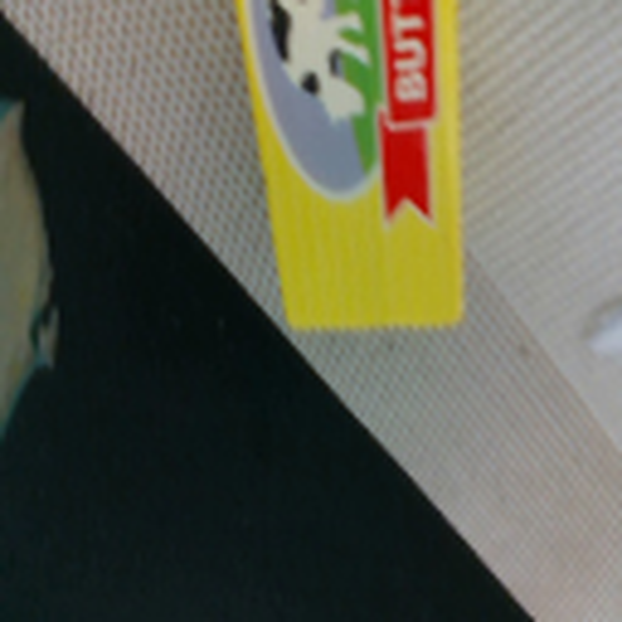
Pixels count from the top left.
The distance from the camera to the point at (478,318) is 14.8 cm.
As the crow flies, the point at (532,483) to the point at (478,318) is 5.5 cm.
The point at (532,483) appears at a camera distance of 17.9 cm.
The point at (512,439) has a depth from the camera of 16.9 cm.
